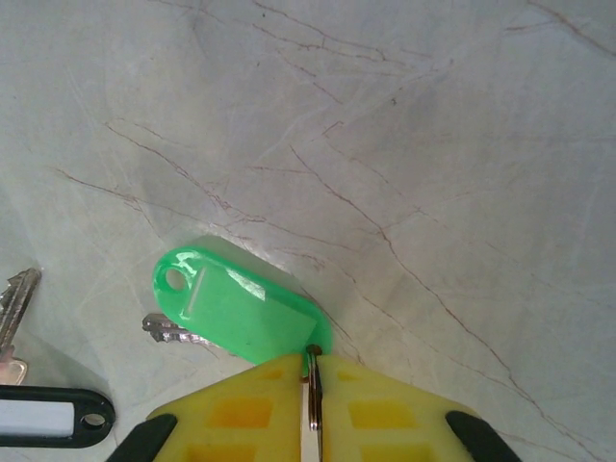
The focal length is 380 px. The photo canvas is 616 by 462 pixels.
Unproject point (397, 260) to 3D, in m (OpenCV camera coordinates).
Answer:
(0.021, 0.006, 0.085)

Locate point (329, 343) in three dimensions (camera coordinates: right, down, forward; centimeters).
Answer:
(0.6, 2.7, 9.4)

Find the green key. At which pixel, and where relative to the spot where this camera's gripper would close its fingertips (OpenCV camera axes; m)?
(242, 312), offset (-0.017, -0.015, 0.003)

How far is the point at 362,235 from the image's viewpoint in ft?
0.283

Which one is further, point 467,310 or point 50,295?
point 50,295

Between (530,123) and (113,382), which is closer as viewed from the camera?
(530,123)

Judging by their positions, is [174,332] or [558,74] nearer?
[558,74]

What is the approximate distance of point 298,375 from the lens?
7.8 cm

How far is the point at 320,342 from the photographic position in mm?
93

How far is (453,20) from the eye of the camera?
7.2 cm

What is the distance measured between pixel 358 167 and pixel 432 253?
0.082 feet

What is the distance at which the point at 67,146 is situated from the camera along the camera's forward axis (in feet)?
0.336

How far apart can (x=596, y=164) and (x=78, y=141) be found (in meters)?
0.120

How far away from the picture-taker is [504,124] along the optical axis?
0.073 meters

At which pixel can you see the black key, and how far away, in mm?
(48, 417), 117 mm

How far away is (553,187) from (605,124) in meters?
0.014

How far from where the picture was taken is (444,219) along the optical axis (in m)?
0.081

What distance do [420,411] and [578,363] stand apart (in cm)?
4.2

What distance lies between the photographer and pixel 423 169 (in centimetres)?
7.9
